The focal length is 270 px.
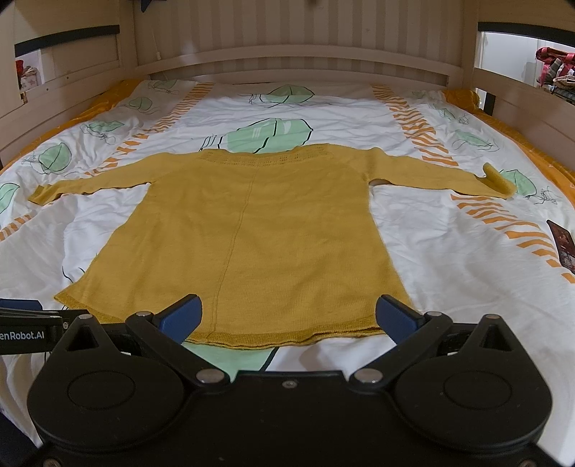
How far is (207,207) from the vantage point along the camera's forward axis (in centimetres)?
38.6

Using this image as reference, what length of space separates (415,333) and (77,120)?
3.853 ft

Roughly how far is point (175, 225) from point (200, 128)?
44.9 cm

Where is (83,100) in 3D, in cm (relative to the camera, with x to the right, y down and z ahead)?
(-92.1, -59.8, 80.3)

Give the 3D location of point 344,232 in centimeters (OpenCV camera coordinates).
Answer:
(6.3, -0.3, 31.4)

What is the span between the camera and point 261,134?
633 millimetres

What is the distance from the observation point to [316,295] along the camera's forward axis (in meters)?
0.239

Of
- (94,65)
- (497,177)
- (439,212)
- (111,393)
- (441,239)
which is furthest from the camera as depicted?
(94,65)

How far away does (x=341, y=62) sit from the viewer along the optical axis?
1.115 metres

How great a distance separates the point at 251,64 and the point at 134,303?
1307 mm

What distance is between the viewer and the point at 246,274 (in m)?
0.276

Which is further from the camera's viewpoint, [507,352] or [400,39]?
[400,39]

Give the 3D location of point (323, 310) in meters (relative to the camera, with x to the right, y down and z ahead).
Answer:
(0.028, 0.065, 0.223)

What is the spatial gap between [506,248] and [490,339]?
0.207 metres

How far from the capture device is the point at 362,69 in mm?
1124

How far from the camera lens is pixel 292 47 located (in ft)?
3.499

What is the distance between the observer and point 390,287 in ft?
0.779

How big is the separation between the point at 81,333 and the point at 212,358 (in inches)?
6.05

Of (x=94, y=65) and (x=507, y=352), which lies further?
(x=94, y=65)

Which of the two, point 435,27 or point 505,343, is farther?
point 435,27

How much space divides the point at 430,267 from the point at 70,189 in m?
0.686

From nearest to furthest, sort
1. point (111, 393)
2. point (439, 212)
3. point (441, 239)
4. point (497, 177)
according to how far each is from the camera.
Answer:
point (111, 393) → point (441, 239) → point (439, 212) → point (497, 177)

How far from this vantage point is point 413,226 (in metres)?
0.324
